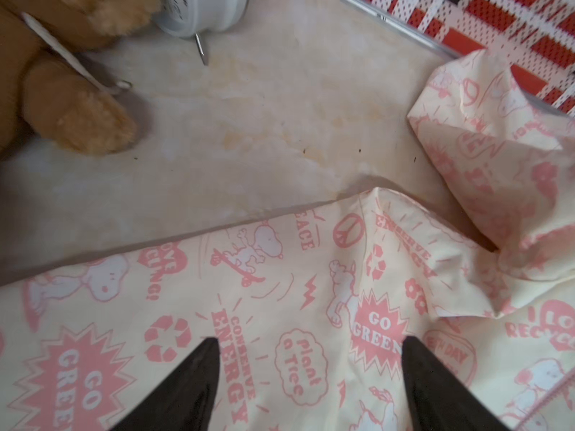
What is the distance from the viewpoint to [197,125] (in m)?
0.232

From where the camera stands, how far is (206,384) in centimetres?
8.8

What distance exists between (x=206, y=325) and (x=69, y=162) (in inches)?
6.38

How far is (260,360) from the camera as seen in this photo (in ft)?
0.623

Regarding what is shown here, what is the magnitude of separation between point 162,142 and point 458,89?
351mm

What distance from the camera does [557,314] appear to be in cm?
16.0

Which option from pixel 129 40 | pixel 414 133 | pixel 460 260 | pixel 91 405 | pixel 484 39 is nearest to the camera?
pixel 91 405

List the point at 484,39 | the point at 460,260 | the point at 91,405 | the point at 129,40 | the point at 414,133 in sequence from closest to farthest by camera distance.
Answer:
1. the point at 91,405
2. the point at 460,260
3. the point at 129,40
4. the point at 414,133
5. the point at 484,39

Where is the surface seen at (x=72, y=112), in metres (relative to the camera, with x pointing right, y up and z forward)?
(-0.144, 0.065, 0.177)

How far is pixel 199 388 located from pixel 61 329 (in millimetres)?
153

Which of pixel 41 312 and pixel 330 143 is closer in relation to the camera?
pixel 41 312

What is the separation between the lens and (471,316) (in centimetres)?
18.7

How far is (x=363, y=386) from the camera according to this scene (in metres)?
0.193

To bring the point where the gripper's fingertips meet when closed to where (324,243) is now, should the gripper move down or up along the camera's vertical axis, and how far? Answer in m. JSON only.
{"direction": "up", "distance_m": 0.025}

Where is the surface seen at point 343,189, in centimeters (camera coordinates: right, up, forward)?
(5.8, 2.5, 24.0)

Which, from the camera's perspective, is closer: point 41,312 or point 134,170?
point 41,312

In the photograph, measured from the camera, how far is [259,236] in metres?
0.214

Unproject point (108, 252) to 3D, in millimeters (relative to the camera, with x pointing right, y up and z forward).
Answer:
(-133, -26, 194)

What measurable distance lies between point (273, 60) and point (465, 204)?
25.2 centimetres

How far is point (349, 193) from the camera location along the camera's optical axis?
0.240 meters

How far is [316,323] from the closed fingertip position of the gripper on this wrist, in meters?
0.110

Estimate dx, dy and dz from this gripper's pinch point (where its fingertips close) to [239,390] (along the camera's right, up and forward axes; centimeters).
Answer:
(-4.3, -7.1, 8.8)

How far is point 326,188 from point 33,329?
9.16 inches

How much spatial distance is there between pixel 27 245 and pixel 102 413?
120 mm

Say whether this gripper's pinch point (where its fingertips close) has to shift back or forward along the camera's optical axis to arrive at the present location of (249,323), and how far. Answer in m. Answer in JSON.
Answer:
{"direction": "forward", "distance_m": 0.096}

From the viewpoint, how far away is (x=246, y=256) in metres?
0.207
